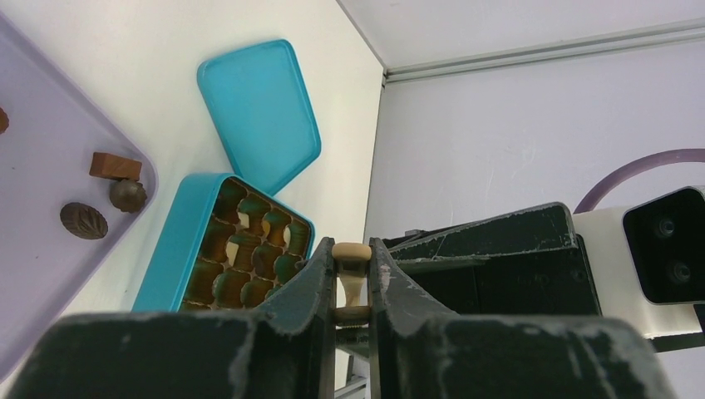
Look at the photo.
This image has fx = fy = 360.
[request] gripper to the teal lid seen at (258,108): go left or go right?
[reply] Looks like left.
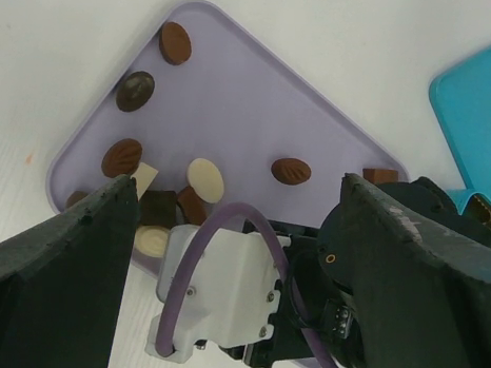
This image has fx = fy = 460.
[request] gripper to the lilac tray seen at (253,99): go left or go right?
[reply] Looks like right.
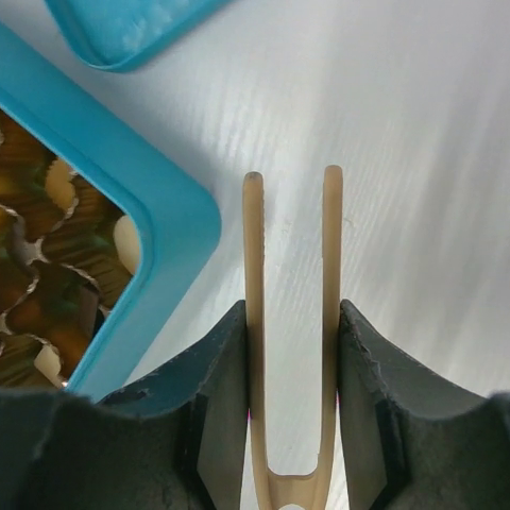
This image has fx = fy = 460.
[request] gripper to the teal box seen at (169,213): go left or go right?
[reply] Looks like left.
